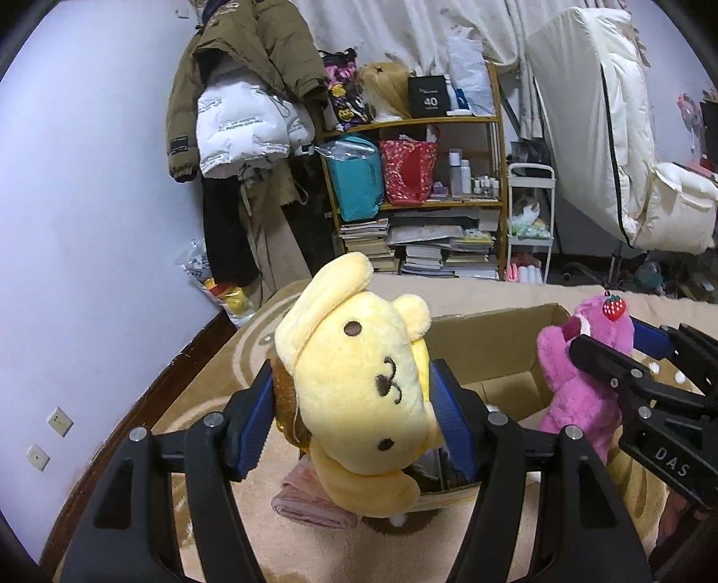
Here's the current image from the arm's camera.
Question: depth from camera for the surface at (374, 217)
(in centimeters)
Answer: 107.6 cm

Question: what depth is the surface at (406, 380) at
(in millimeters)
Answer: 100 mm

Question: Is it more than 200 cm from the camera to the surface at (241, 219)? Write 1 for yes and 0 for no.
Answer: 0

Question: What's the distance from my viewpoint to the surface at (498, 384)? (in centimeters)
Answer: 28.2 cm

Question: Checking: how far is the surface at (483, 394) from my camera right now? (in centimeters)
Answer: 27.6 cm

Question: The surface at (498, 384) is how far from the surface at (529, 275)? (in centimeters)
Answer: 94.0 cm

